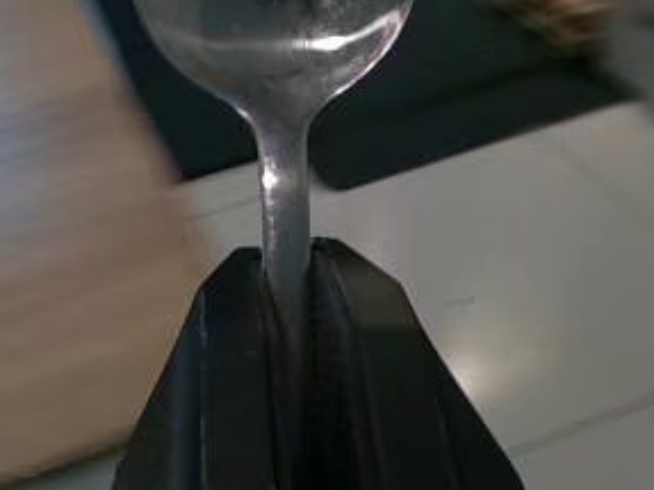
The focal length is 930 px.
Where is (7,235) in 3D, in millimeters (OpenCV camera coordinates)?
(-98, -2, 279)

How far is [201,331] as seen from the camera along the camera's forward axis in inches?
3.36

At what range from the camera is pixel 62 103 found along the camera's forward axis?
0.34 metres

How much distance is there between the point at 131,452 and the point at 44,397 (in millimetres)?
162

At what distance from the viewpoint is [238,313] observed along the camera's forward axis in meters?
0.09

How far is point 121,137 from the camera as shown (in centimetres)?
31.6

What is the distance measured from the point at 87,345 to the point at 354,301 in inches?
6.58

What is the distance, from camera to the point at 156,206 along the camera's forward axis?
0.28 meters

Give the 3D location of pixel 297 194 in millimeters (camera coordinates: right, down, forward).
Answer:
(-4, -6, 112)

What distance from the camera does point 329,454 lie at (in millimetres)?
82

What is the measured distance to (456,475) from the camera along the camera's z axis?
0.247 ft

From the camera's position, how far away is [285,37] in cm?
11.9

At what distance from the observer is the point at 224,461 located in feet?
0.23

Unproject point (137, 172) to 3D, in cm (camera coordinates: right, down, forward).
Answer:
(-6.2, -2.4, 29.9)
